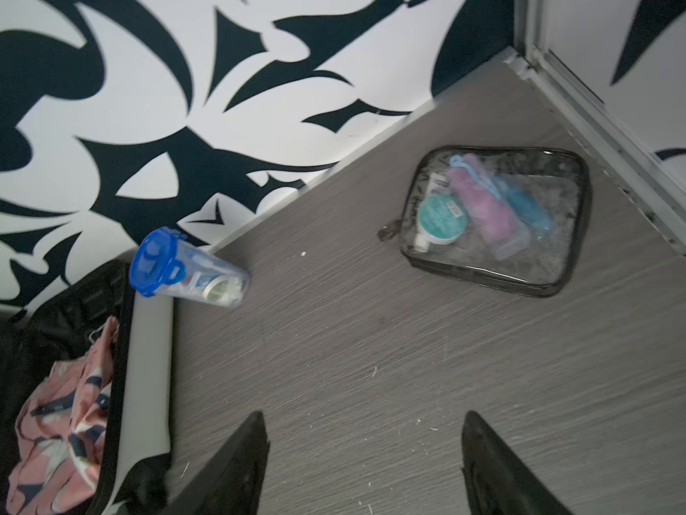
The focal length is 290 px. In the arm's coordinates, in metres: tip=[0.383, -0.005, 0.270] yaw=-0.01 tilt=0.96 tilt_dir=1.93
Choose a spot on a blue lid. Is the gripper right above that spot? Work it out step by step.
Blue lid: pixel (156, 269)
Where the gripper would land: (476, 399)
Gap right in the image ≈ -0.349 m
Gap up in the image ≈ 0.145 m
Image right, in the arm's axes = (cos(yaw), sin(yaw)) = (cos(-0.01), sin(-0.01)) = (1.000, -0.010)
Image up, in the arm's axes = (-sin(yaw), cos(yaw)) = (0.010, 1.000)
Move = gap right × image right + gap up × image up = -0.349 × (1.000, -0.010) + 0.145 × (0.010, 1.000) = (-0.348, 0.148) m
Goal = tip + move = (0.383, -0.005) + (-0.348, 0.148) = (0.035, 0.143) m
Distance to move = √((-0.348)² + 0.148²) = 0.378 m
Lined up (within 0.02 m)? 0.378 ≥ 0.02, so no
